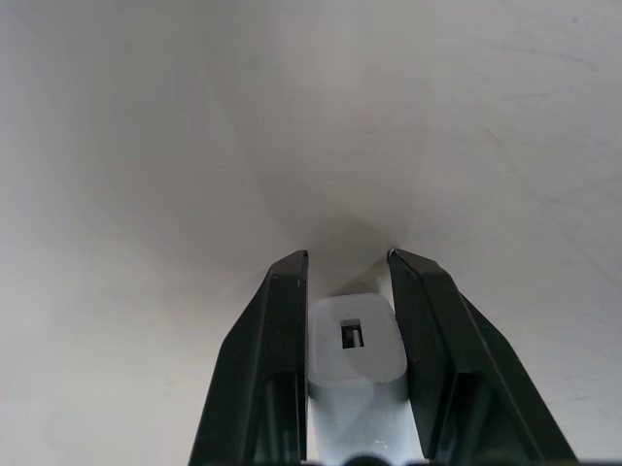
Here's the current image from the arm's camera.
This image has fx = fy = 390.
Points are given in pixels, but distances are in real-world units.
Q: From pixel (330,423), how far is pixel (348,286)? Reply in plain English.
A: Somewhere around 4.3 cm.
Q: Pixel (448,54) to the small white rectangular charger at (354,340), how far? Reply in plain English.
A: 6.9 cm
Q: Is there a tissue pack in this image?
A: no
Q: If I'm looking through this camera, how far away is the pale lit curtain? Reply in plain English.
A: I can't find the pale lit curtain in this picture.
